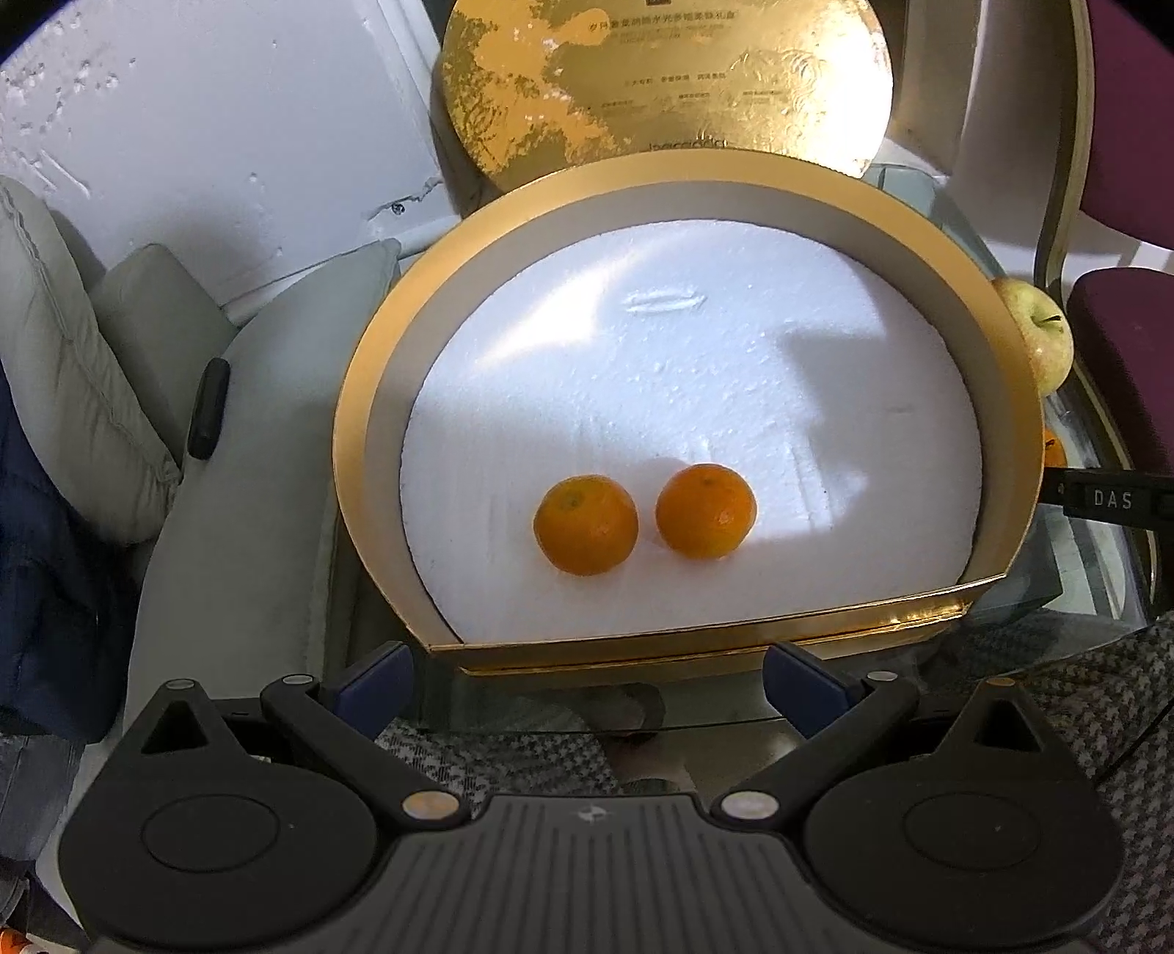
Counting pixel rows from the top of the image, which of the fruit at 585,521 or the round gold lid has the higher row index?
The fruit.

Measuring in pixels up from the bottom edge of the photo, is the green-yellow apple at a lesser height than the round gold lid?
Yes.

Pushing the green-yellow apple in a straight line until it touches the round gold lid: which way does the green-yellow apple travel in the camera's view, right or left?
Left.

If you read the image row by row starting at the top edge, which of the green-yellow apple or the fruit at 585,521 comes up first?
The green-yellow apple.

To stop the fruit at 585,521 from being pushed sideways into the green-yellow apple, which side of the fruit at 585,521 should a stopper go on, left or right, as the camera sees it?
Right.

